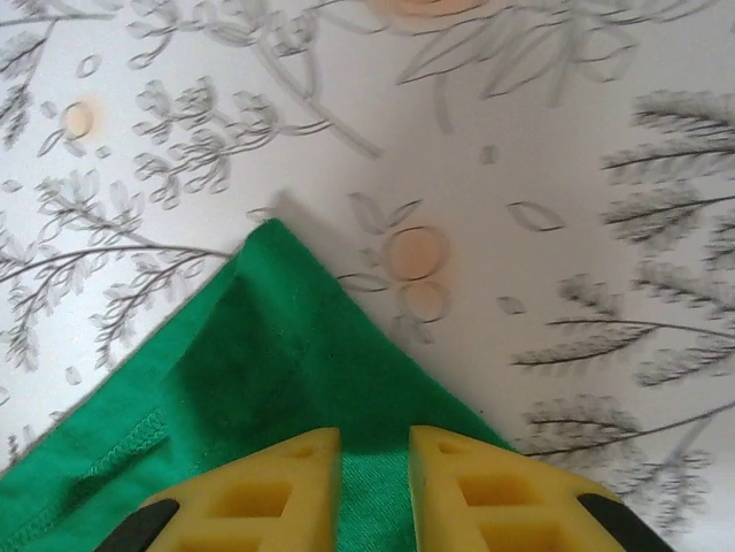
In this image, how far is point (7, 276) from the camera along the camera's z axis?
4.86 inches

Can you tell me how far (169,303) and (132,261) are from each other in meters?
0.01

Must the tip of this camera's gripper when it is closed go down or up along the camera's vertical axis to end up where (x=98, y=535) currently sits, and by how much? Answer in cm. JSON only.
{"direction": "down", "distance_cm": 3.3}

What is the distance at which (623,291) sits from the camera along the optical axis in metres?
0.08

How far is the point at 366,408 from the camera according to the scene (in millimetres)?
94

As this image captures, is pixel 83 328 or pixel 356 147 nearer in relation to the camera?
pixel 356 147

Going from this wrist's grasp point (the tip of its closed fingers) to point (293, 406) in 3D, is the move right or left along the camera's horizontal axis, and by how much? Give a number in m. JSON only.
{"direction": "left", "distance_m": 0.018}

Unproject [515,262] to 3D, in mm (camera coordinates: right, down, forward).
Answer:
(28, -3, 87)

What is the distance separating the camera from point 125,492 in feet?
0.37

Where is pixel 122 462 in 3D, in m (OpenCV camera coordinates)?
(-0.064, 0.048, 0.114)

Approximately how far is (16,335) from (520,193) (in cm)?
13.7

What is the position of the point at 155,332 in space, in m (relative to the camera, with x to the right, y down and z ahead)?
(-0.054, 0.014, 0.111)

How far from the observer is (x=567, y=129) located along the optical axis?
3.28 inches

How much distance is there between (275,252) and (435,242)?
0.04 m

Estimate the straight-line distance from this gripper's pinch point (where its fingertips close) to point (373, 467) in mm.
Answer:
7

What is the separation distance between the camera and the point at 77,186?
0.12 metres

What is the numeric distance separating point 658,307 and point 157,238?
10.9cm

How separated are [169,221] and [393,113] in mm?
59

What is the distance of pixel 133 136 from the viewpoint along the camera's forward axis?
109 mm

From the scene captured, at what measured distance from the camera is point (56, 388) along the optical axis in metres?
0.12

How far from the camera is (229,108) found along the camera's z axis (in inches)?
4.01

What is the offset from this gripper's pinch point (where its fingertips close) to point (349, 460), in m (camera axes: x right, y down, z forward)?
(-0.006, 0.005, 0.004)

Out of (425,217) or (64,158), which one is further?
(64,158)

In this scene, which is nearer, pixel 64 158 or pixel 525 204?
pixel 525 204
